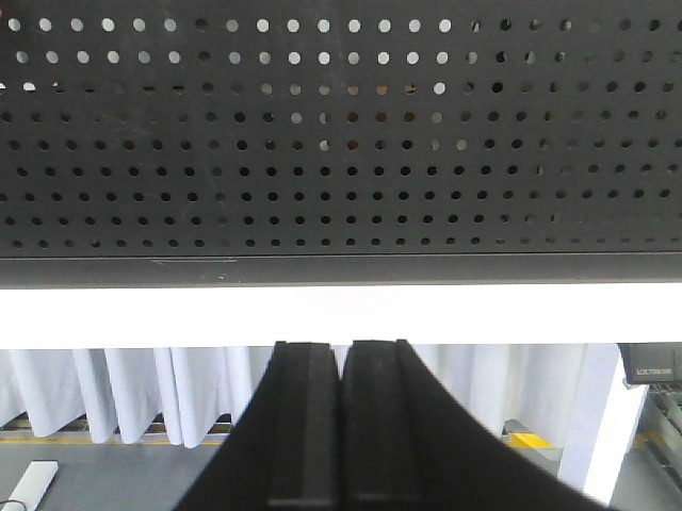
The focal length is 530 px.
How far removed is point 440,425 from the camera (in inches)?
3.13

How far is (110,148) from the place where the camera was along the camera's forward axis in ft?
0.996

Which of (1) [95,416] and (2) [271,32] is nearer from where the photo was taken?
(2) [271,32]

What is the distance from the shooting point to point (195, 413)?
3.448ft

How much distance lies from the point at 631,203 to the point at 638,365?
0.345ft

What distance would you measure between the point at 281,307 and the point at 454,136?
15.0 centimetres

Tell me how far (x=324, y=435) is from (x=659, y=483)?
1468 millimetres

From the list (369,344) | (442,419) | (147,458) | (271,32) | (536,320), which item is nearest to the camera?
(442,419)

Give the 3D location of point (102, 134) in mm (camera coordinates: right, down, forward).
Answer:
(-135, -59, 300)

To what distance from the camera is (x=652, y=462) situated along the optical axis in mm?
1300

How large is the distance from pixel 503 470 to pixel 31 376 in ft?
3.890

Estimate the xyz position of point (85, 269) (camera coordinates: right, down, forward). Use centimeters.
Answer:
(-16.2, 2.0, 33.8)

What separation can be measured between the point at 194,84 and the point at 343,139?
87 mm

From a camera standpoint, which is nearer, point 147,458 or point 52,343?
point 52,343

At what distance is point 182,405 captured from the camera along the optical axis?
3.390 feet

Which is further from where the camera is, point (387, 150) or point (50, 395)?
point (50, 395)

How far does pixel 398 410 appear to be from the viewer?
8.6 cm

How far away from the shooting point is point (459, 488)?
0.065 meters

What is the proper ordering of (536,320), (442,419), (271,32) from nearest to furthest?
(442,419)
(271,32)
(536,320)

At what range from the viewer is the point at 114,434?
1.182 meters

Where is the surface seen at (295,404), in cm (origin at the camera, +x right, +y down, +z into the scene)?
(-0.8, 2.8, 8.8)

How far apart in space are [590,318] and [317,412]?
30.1 cm

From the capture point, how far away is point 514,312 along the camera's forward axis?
33.8 cm
